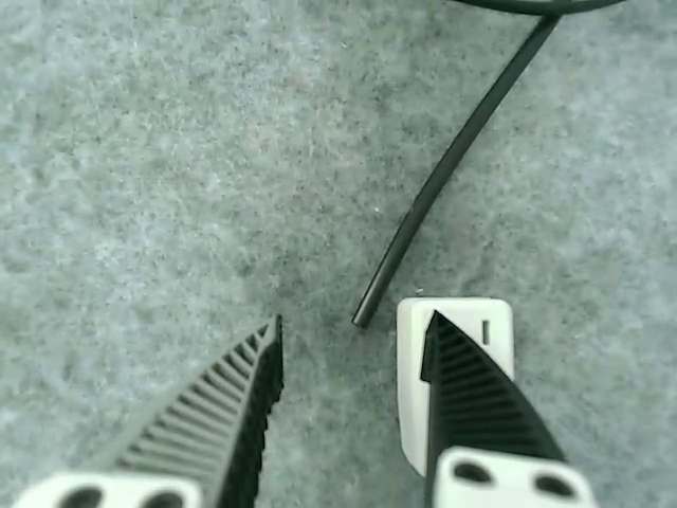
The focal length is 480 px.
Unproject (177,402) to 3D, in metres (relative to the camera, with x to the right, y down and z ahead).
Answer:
(-0.031, 0.029, 0.093)

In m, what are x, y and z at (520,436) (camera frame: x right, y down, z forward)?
(0.032, 0.031, 0.083)

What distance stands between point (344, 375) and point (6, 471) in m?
0.103

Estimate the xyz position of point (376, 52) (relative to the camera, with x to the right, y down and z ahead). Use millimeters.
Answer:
(13, -67, 157)

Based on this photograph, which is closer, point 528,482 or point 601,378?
point 528,482

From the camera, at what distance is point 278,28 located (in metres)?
0.155

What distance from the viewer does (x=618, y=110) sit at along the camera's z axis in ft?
0.535

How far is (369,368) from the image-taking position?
15.0 cm

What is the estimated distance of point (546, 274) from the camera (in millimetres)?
157

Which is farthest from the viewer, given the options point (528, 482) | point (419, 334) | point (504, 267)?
point (504, 267)

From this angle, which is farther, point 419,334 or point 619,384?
point 619,384

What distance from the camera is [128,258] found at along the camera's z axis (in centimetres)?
14.6

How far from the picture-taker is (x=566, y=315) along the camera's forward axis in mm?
157

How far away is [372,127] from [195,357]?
0.300ft

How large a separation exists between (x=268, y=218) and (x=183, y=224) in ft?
0.085

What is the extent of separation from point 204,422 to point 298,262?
6.9cm

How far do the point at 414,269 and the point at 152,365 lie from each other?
8.6 cm

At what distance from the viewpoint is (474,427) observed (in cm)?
8.6

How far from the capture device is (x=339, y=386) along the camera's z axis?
14.9cm

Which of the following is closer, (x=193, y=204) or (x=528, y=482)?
(x=528, y=482)

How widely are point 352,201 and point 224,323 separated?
0.055 m

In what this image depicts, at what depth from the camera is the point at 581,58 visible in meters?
0.163

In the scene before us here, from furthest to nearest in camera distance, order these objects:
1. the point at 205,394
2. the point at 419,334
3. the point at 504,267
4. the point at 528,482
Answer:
1. the point at 504,267
2. the point at 419,334
3. the point at 205,394
4. the point at 528,482
